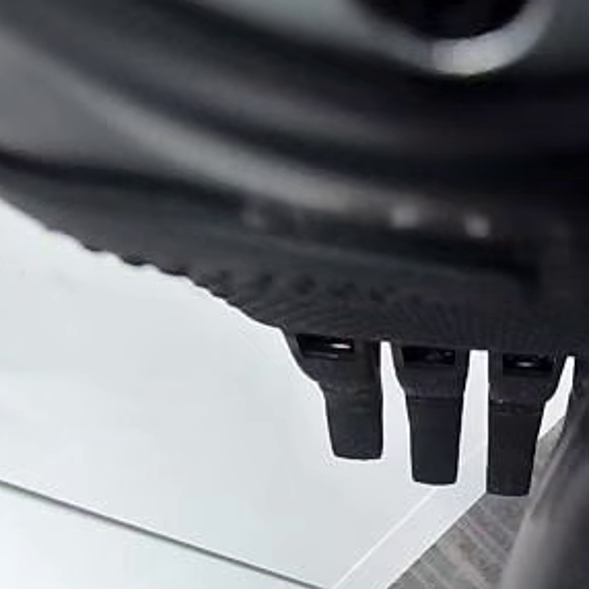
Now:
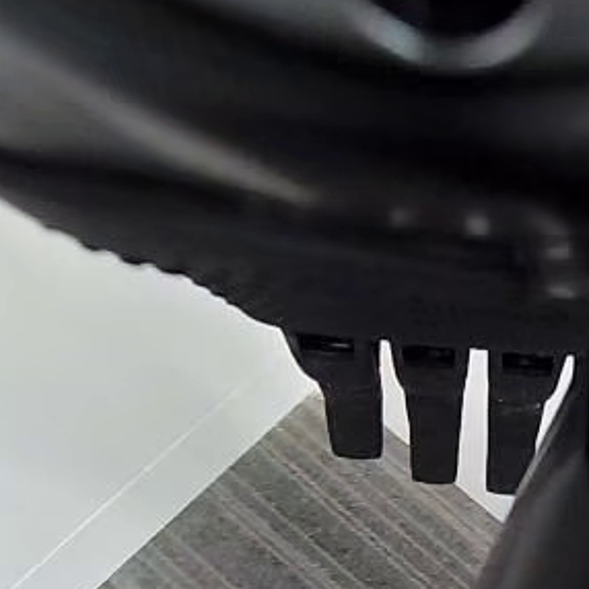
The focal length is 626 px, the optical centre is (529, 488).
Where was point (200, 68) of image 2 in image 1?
on the gripper
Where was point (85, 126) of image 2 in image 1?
on the gripper
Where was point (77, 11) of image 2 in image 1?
on the gripper
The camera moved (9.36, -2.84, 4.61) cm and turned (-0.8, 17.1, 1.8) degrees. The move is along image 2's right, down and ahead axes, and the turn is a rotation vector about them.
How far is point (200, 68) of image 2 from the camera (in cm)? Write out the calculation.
In image 1: it moves with the camera, so can't triangulate
Depth by eye ≈ 4.2 cm
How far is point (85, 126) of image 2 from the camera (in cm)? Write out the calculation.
In image 1: it moves with the camera, so can't triangulate
Depth by eye ≈ 4.7 cm
